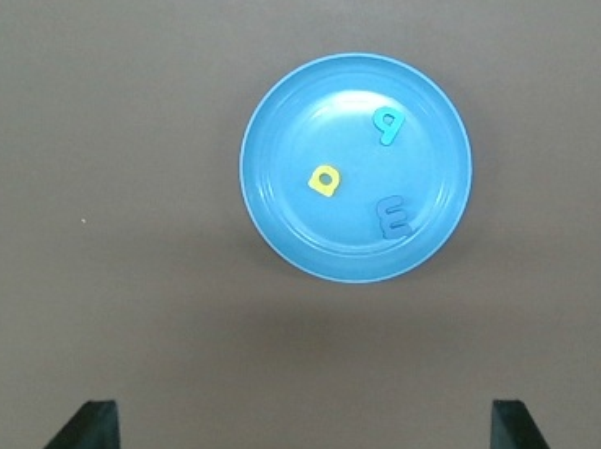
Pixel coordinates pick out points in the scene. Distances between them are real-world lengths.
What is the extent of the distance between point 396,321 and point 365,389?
0.072 m

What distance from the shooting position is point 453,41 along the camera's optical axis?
0.535 metres

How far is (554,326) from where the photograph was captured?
22.62 inches

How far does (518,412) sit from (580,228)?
0.466 meters

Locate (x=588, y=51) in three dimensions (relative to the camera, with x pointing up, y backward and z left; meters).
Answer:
(0.152, -0.527, -0.253)

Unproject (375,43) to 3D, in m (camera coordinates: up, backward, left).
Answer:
(0.159, -0.540, -0.066)

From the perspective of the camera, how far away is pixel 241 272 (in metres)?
0.588

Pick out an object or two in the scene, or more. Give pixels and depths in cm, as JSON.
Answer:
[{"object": "blue plate", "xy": [279, 210], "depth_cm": 56.5}]

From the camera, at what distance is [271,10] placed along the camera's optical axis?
542mm

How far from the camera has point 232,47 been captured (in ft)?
1.807

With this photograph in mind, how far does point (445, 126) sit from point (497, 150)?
5.6cm

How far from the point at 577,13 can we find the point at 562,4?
0.016 metres

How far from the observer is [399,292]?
58.0 cm

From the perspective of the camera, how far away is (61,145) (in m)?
0.579

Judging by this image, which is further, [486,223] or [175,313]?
[175,313]

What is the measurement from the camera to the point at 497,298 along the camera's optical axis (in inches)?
22.60
